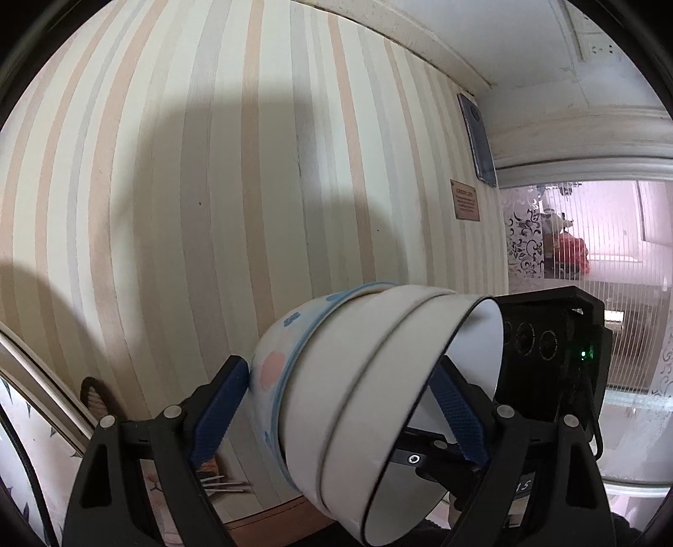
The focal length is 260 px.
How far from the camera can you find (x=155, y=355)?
135 mm

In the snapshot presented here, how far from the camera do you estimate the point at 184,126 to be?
13.3 centimetres

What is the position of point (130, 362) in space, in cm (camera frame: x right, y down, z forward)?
(-13.9, 5.1, 12.4)

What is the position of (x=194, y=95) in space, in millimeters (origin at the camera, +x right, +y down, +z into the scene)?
(-110, -142, 131)

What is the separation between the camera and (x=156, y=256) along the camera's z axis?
13.4 centimetres

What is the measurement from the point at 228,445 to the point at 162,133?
233 mm

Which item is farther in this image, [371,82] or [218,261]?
[371,82]

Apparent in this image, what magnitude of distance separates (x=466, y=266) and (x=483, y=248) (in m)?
0.072

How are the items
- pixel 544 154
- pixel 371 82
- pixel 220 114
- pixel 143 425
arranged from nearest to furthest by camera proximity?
pixel 143 425 < pixel 220 114 < pixel 371 82 < pixel 544 154

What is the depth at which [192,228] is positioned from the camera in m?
0.147

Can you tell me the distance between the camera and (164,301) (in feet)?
0.456

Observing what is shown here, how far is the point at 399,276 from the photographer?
0.838 ft

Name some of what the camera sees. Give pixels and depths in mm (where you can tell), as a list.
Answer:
- white bowl (480, 351)
- small plaque (465, 205): 334 mm
- frosted window (589, 261)
- striped wall (189, 189): 143 mm

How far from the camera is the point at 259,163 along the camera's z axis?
0.556 feet

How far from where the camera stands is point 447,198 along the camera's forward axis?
1.002 ft

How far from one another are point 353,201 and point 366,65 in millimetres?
181

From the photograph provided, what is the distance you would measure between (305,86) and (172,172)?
0.140 m

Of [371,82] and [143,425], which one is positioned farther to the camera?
[371,82]
